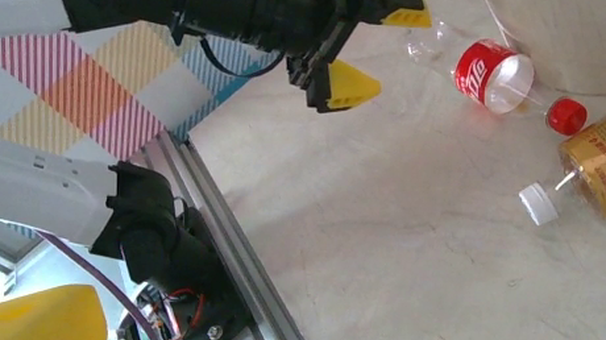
1. How far is the bottle seen at <488, 71> from where the fingertips are? Roughly is fine.
16 in
